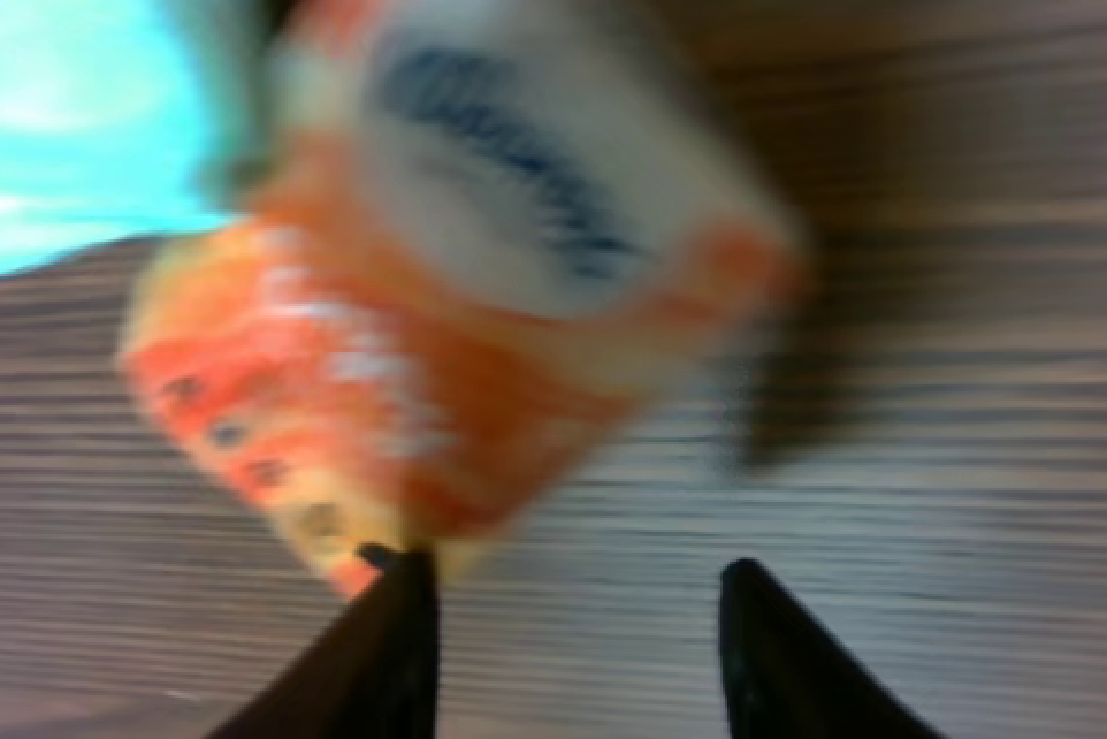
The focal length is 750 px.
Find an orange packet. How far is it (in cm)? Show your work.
Pixel: (509, 242)
Edges: (283, 83), (588, 454)
Apparent size = sqrt((588 - 283)^2 + (454 - 83)^2) = 480 px
True size ≈ 4.9 cm
Depth = focal length * true size / apparent size = 750 * 4.9 / 480 = 7.7 cm
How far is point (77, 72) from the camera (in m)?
0.068
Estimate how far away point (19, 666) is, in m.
0.160
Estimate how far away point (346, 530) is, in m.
0.088
